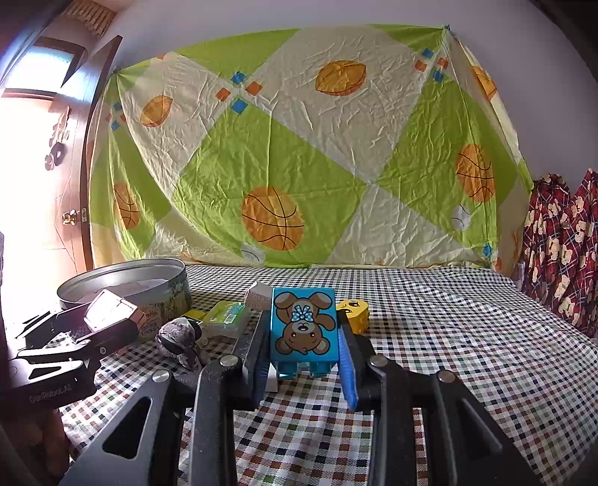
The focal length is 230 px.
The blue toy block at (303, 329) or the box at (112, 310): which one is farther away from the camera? the box
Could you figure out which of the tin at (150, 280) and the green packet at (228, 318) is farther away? the tin
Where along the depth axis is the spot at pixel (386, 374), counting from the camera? approx. 0.065 m
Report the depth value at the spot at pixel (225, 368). approx. 0.069 m
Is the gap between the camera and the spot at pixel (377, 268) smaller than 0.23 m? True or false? false
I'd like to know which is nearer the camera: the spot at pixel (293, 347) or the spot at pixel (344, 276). the spot at pixel (293, 347)
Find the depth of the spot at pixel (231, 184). approx. 0.531 m
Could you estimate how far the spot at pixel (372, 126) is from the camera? approx. 0.467 m
